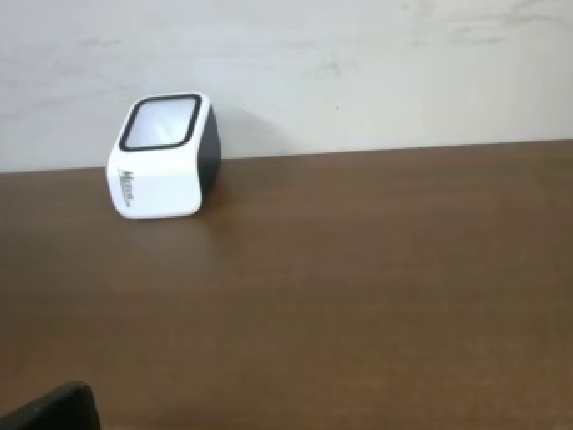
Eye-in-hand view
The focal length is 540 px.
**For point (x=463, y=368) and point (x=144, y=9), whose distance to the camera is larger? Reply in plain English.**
From the camera's viewpoint, the farther of point (x=463, y=368) and point (x=144, y=9) is point (x=144, y=9).

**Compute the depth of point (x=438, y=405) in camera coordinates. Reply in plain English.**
As far as I can tell, point (x=438, y=405) is 0.299 meters from the camera.

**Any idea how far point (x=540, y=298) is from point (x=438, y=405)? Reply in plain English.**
Measured point to point, point (x=540, y=298) and point (x=438, y=405) are 0.121 meters apart.

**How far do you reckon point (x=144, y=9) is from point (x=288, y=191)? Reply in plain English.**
Taking depth into account, point (x=144, y=9) and point (x=288, y=191) are 0.250 meters apart.

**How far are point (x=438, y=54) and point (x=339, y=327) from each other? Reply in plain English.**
The straight-line distance between point (x=438, y=54) and point (x=339, y=327) is 0.333 meters.

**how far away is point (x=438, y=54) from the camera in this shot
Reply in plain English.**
The distance from the camera to point (x=438, y=54) comes out to 0.558 meters.

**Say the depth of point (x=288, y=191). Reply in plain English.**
The camera is separated from point (x=288, y=191) by 0.570 meters.

